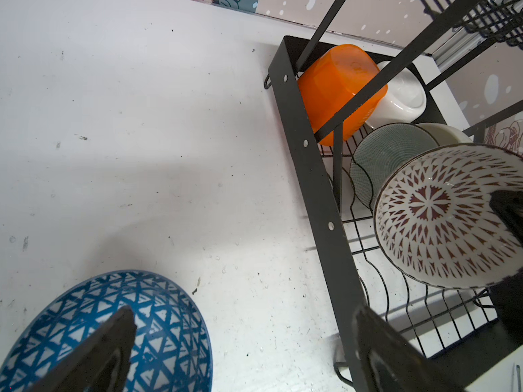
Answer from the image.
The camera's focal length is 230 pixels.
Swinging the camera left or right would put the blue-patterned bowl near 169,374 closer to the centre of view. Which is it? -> left
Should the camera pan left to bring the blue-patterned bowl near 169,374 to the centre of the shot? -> yes
